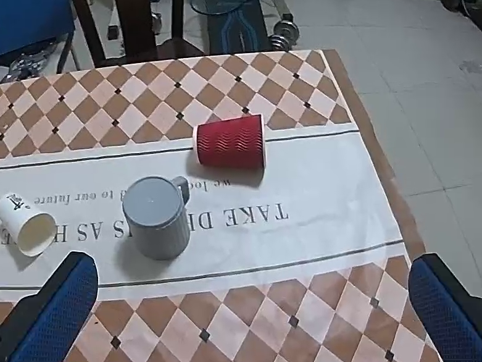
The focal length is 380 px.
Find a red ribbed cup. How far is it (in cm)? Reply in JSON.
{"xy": [232, 142], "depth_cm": 59.6}
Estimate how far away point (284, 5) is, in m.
2.310
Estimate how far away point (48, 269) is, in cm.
50.5
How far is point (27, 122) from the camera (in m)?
0.678
